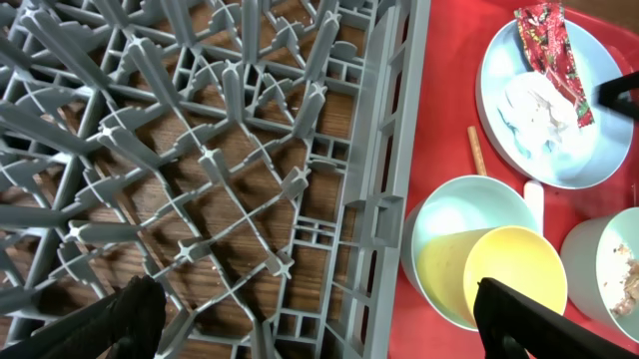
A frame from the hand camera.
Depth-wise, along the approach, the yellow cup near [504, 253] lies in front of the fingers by 101 mm.
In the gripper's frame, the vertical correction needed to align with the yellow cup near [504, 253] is 67 mm down.
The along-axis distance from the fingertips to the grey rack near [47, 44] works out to 131 mm.
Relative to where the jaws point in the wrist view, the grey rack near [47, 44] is 61 mm up.
